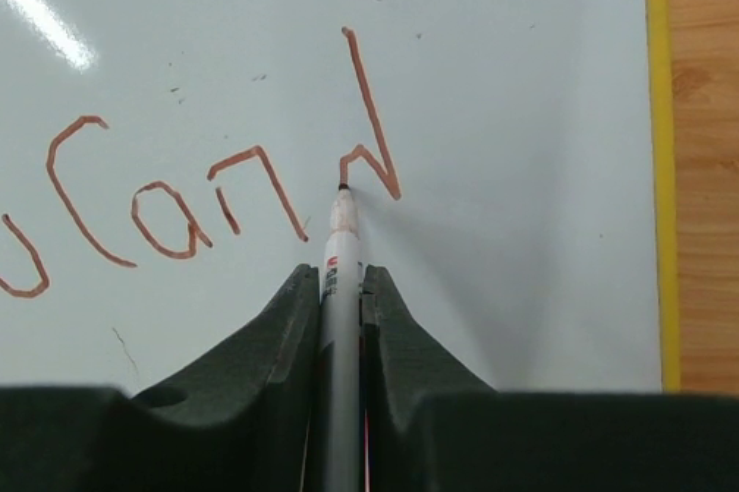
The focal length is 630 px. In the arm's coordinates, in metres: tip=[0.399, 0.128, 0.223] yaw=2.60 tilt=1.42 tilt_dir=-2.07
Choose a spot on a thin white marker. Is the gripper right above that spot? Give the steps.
Thin white marker: pixel (340, 270)
Spot straight below the gripper: (458, 441)
Offset right in the image ≈ 0.001 m
Offset up in the image ≈ 0.000 m
Image right, in the arm's axes = (cos(yaw), sin(yaw)) = (cos(2.60), sin(2.60)) = (-0.857, 0.516)
Image up, in the arm's axes = (-sin(yaw), cos(yaw)) = (-0.516, -0.857)
Move = offset right × image right + offset up × image up = 0.001 × (-0.857, 0.516) + 0.000 × (-0.516, -0.857) = (-0.001, 0.001) m
Target = tip + move = (0.399, 0.128) + (-0.001, 0.001) = (0.398, 0.129) m
Length of the move = √((-0.001)² + 0.001²) = 0.001 m
Lined up (within 0.02 m)? 0.001 < 0.02, so yes
